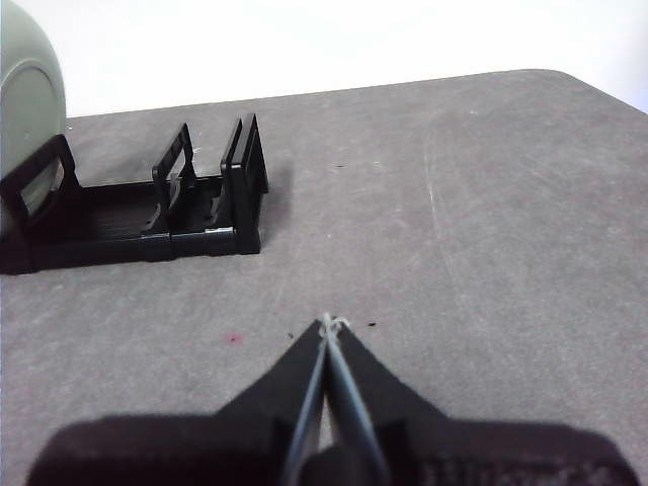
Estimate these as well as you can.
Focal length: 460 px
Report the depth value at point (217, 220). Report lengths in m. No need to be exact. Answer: ~0.37 metres.
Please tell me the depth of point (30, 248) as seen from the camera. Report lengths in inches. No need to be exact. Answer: ~14 inches.
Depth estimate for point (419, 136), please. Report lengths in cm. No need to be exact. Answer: ~55 centimetres.
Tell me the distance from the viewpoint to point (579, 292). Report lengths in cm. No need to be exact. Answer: ~30 centimetres.
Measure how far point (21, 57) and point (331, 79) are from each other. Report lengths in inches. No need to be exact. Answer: ~18 inches.
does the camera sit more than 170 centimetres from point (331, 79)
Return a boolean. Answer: False
